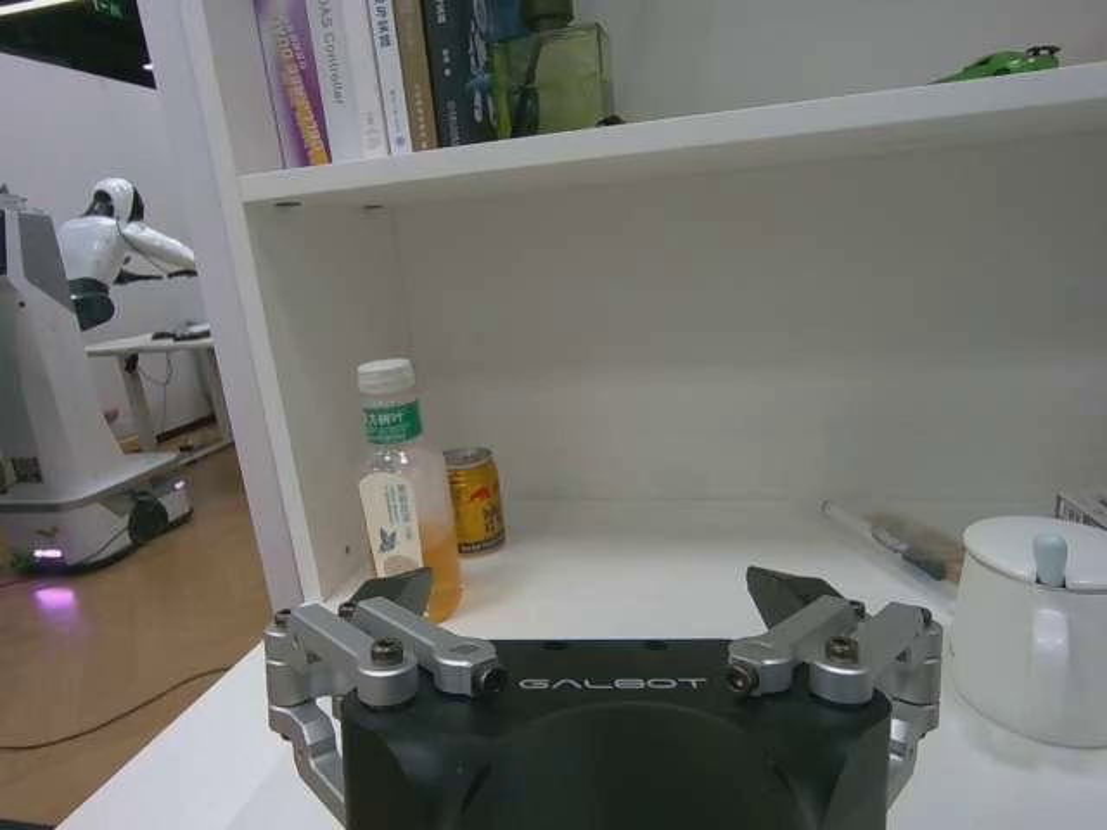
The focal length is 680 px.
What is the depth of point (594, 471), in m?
0.739
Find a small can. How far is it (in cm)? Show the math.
Position in the image: (471, 467)
Edges: (469, 448), (484, 551)
Span in pixels = sqrt((484 - 469)^2 + (551 - 448)^2) = 104 px
Physical span ≈ 9.6 cm
Depth = focal length * physical span / span in pixels = 680 * 9.6 / 104 = 62.8 cm
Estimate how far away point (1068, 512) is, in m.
0.584
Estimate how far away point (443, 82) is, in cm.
48.1
